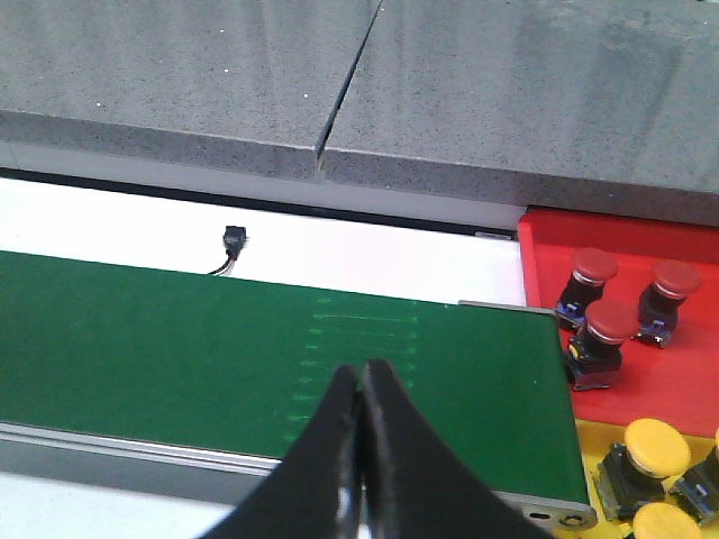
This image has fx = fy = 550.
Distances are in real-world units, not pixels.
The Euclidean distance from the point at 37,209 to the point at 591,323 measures 58.1 centimeters.
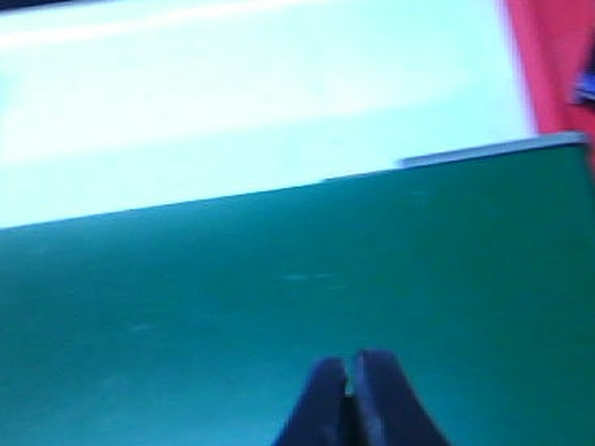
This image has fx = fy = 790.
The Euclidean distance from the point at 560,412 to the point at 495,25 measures 23.2 centimeters.
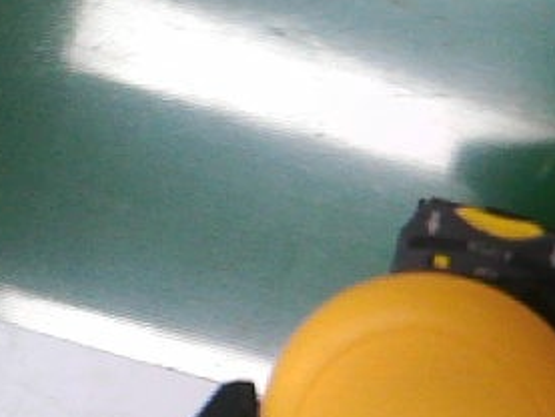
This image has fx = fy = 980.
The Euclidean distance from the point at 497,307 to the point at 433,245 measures 2.1 centimeters.
